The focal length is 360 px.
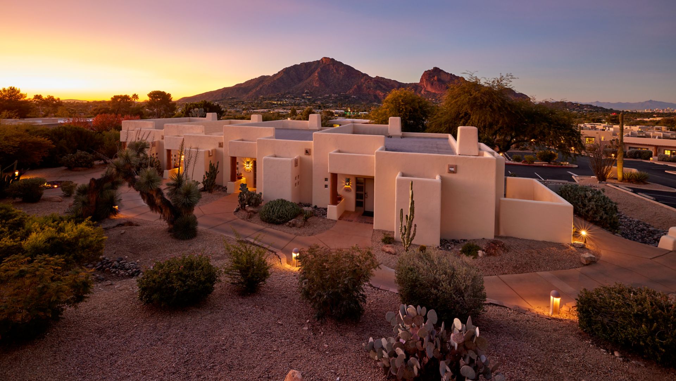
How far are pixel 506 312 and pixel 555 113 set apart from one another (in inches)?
895

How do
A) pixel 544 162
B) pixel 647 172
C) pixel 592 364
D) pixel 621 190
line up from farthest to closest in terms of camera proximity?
1. pixel 544 162
2. pixel 647 172
3. pixel 621 190
4. pixel 592 364

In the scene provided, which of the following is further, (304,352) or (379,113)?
(379,113)

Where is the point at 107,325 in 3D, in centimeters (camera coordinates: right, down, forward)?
(-388, 227, 598)

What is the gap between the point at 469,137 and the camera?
44.4 feet

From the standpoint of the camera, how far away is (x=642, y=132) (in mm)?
51312

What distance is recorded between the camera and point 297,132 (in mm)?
23156

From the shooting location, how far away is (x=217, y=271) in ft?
24.6

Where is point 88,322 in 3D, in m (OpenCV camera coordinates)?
(-4.23, 2.24, 6.03)

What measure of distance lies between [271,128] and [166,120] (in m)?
13.8

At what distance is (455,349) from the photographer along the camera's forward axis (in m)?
4.40

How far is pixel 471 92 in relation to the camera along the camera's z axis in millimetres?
25188

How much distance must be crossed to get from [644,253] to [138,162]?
16.8 meters

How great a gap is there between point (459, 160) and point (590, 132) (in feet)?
165

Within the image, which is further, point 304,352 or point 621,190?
point 621,190

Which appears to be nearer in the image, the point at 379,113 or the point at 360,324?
the point at 360,324

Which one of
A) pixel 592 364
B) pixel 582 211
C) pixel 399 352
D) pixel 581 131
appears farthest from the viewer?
pixel 581 131

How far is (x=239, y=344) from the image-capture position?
18.0ft

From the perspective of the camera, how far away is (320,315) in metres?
6.21

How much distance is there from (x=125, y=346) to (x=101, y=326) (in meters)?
0.90

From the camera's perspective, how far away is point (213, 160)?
20.4 m

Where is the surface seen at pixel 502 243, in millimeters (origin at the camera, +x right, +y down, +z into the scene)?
(5227, 1703, 11312)

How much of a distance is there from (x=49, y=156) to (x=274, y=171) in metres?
18.5
